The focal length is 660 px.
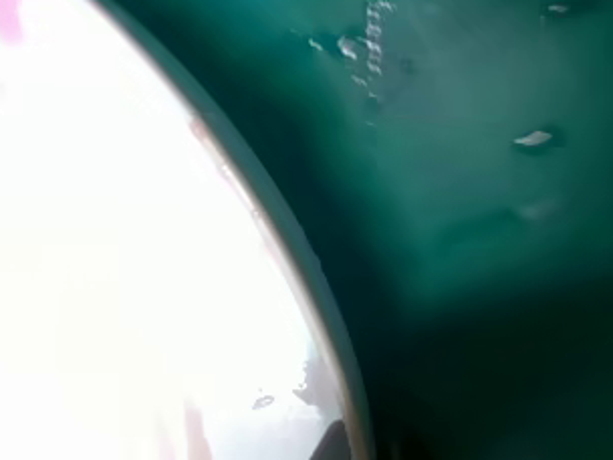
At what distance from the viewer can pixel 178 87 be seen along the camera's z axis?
9.4 centimetres

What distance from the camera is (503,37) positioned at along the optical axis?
75 mm

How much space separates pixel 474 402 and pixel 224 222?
45 mm

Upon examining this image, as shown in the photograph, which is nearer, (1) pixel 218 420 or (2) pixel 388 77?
(2) pixel 388 77

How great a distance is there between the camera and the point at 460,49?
3.06 inches

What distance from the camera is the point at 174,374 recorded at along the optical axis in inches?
4.39

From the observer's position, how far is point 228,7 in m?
0.088

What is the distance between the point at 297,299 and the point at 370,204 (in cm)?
1.8

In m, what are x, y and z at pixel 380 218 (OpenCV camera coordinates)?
(0.010, -0.002, 0.089)

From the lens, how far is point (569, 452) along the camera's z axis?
0.293 feet

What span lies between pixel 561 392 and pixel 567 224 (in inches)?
0.95

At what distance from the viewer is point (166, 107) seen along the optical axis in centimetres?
9.6

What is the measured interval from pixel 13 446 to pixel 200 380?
1.94 inches

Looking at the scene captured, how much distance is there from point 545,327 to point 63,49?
0.080 m

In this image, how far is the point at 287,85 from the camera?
0.290 ft

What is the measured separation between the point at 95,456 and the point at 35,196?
0.049 metres

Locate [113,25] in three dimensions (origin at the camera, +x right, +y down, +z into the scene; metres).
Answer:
(-0.027, -0.029, 0.095)

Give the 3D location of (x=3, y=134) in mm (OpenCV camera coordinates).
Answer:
(-48, -15, 110)

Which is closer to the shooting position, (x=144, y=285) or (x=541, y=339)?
(x=541, y=339)

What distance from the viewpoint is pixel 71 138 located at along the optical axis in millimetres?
105
